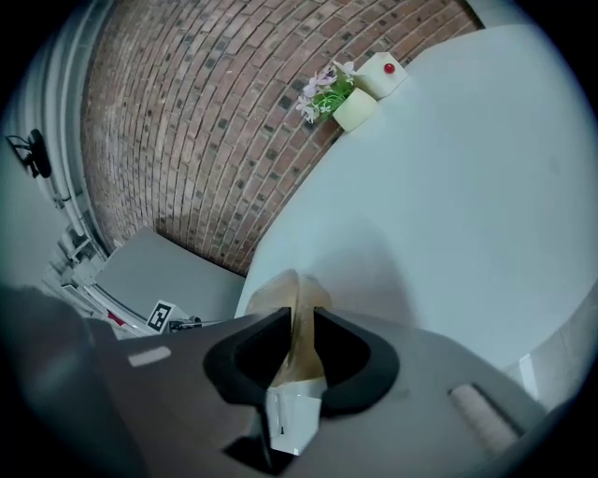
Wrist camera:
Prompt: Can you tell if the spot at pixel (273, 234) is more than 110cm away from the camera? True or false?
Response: False

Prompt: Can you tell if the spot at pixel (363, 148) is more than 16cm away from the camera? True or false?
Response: True

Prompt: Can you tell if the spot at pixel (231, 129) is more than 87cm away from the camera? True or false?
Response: False

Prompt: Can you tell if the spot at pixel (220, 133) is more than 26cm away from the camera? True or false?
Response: True

